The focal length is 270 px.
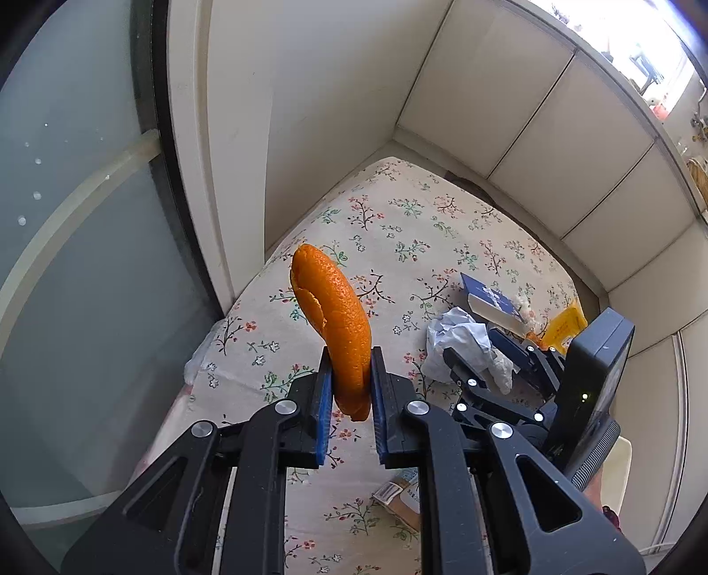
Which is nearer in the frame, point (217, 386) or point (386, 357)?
point (217, 386)

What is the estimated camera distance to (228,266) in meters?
0.218

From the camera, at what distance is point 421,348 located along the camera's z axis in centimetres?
28.2

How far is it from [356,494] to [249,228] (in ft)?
0.845

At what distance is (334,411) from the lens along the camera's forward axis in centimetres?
22.6

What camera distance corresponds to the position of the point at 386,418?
0.074 meters

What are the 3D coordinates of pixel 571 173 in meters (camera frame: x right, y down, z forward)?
(0.759, -0.405, 0.661)

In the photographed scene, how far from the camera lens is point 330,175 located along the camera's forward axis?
0.657 metres

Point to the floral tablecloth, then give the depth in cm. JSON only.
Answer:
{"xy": [398, 239], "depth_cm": 34.2}

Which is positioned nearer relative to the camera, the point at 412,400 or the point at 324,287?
the point at 412,400

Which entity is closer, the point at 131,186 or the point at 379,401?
the point at 379,401

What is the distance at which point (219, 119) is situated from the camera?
11.0 cm

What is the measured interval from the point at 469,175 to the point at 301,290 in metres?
1.038

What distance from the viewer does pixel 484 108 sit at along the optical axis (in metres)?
0.681

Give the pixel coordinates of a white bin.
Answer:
[617,465]

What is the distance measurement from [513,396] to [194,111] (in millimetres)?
400

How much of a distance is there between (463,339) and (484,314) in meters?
0.070

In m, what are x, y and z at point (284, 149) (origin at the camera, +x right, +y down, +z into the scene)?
(-0.113, -0.228, 0.395)

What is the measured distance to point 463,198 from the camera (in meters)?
0.423
